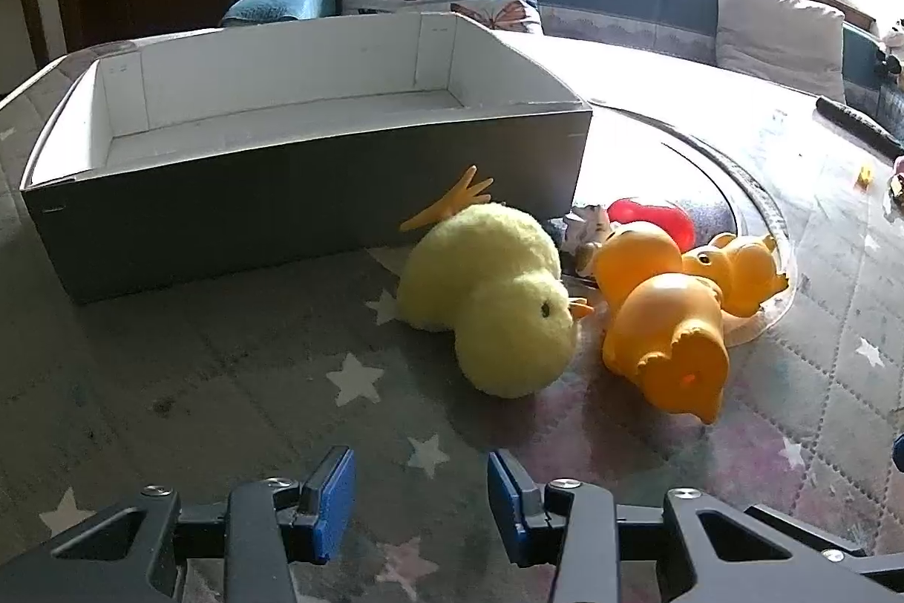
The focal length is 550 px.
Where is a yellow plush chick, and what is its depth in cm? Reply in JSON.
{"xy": [493, 299], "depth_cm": 19.5}
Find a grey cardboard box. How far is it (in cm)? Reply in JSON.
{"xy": [300, 204], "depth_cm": 24.0}
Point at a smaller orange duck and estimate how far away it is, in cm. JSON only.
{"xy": [739, 268], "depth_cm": 24.7}
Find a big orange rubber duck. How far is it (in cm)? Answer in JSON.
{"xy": [669, 336], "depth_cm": 18.7}
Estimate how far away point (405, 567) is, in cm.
16.8
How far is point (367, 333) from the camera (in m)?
0.239
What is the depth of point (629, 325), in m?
0.204
